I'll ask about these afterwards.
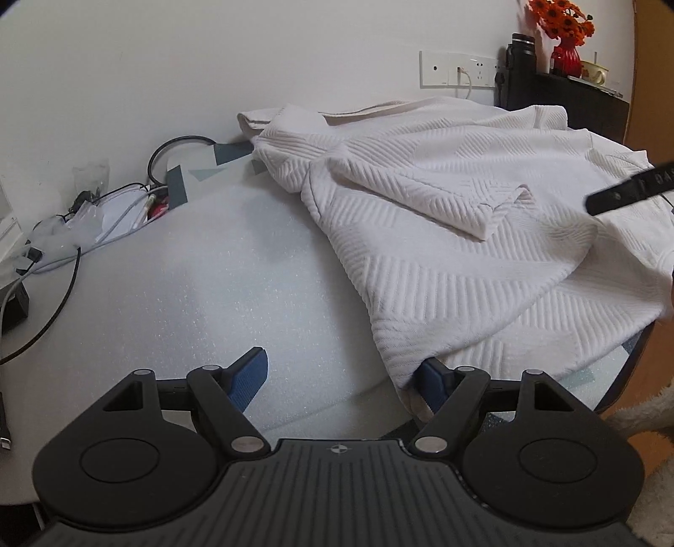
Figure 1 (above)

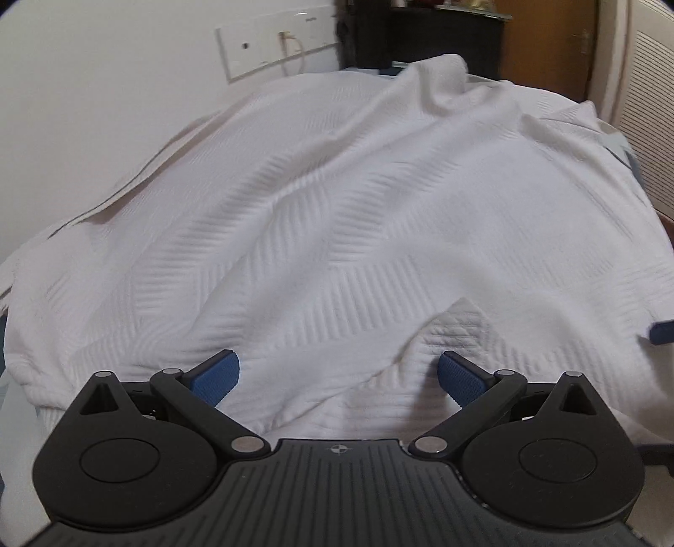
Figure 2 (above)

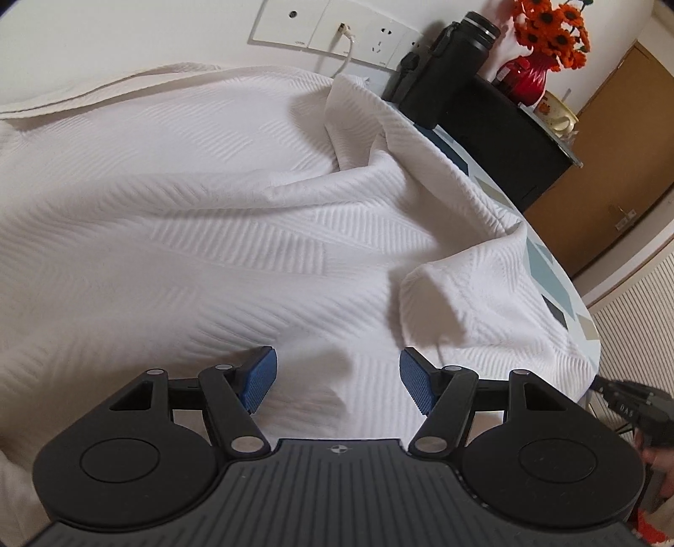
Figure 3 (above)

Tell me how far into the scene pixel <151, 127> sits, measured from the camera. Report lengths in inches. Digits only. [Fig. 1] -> 16.9
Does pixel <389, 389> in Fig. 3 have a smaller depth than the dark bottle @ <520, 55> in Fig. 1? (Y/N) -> Y.
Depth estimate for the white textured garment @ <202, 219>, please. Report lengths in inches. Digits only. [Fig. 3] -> 6.6
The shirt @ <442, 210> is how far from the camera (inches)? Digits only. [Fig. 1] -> 9.1
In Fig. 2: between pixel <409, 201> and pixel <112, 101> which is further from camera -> pixel <112, 101>
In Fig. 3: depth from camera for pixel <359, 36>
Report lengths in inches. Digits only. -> 14.2
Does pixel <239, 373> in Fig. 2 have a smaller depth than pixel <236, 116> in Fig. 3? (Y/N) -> Y.
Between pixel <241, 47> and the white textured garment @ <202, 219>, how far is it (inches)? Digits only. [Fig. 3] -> 10.8
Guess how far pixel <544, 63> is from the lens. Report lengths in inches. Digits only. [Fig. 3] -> 17.9
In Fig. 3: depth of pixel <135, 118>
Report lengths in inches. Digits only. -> 8.3
